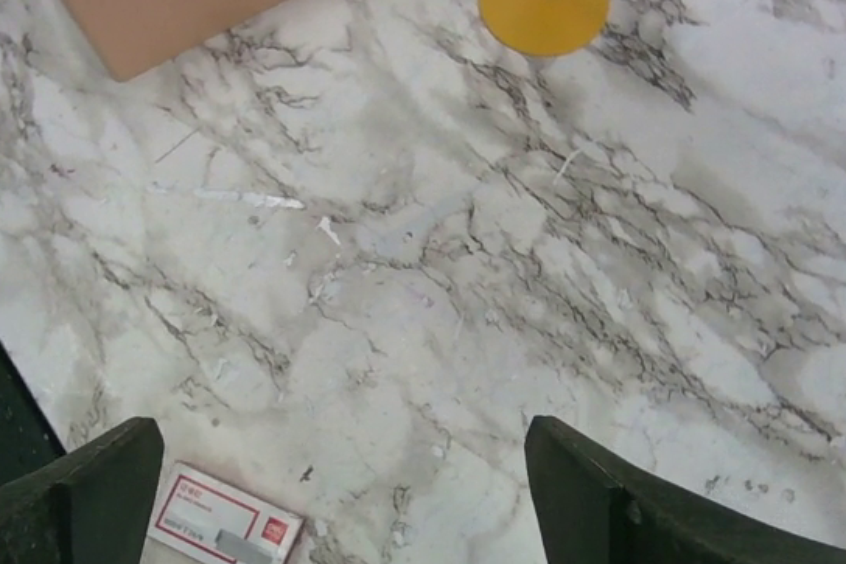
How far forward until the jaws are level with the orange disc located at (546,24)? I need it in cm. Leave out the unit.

30.6

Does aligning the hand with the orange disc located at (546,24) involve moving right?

yes

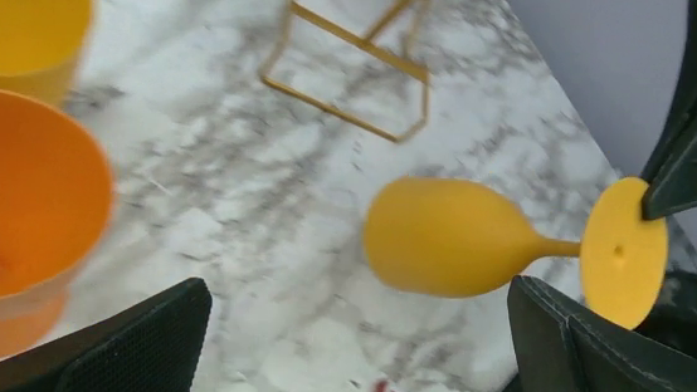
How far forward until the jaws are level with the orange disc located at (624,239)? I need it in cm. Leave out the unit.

8.0

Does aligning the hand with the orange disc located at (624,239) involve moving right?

yes

